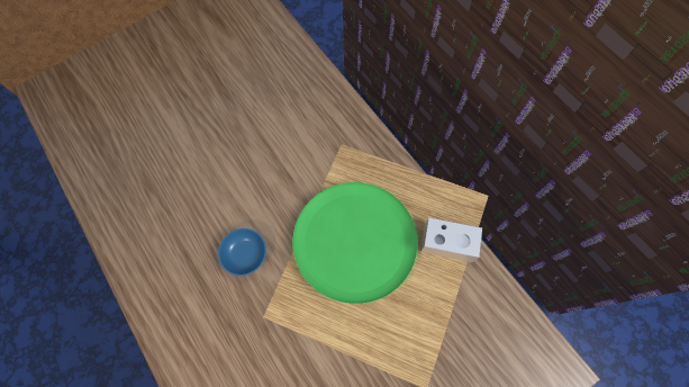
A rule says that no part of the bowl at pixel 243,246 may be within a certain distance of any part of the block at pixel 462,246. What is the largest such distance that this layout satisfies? about 0.293 m
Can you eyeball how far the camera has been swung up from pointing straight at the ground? about 21 deg
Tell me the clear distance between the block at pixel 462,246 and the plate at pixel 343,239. about 0.008 m
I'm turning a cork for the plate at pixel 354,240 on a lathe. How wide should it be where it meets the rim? about 0.236 m
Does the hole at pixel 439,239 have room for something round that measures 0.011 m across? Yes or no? yes
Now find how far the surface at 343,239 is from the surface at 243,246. about 0.197 m
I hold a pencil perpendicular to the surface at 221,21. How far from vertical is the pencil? about 0 deg
